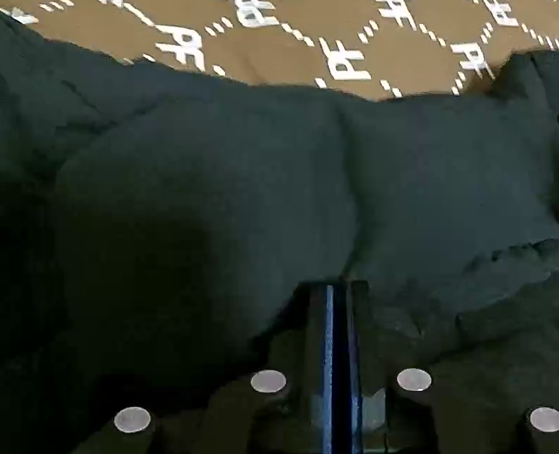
[INFO] viewer distance to the black padded jacket @ (186,217): 0.115 metres
[INFO] point (154,368) depth: 0.101 metres
[INFO] point (52,6) distance from the black padded jacket @ (186,217): 0.196 metres
